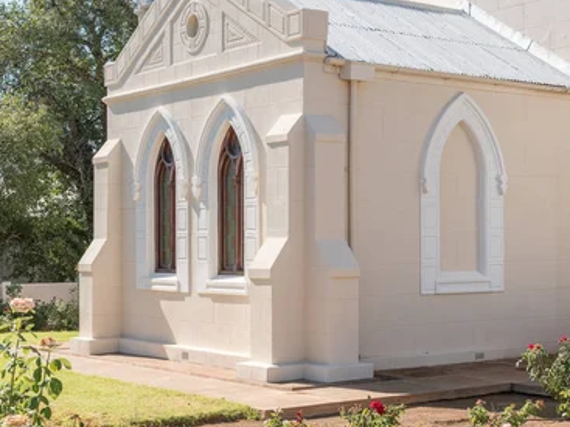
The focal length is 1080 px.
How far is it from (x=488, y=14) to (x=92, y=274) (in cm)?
840

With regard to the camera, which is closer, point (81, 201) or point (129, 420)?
point (129, 420)

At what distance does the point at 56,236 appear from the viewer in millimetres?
32029

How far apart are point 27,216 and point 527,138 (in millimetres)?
17370

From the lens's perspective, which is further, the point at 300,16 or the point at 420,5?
the point at 420,5

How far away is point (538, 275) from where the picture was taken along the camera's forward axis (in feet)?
55.9

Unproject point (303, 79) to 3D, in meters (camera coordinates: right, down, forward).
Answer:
(0.25, -1.82, 14.71)

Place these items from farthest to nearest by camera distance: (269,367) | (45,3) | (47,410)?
(45,3)
(269,367)
(47,410)

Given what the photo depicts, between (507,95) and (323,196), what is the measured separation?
12.8 feet

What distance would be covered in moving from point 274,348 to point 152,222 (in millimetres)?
4669

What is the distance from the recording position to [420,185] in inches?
621

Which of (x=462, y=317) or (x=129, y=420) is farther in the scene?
(x=462, y=317)

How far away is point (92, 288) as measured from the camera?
18.8m

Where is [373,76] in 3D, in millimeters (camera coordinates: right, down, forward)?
(1239, -1913, 15076)

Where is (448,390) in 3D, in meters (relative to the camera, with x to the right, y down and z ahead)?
(2.05, 2.23, 13.68)

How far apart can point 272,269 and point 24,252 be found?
63.6 feet

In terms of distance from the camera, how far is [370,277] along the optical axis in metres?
15.3

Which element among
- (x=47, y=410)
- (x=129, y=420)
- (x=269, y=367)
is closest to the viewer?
(x=47, y=410)

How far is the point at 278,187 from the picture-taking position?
1478 cm

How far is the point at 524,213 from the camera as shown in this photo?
55.1 feet

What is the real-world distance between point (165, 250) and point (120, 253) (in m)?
1.20

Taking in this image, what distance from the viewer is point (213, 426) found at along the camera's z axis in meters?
11.8

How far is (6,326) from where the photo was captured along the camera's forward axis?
24.1 ft
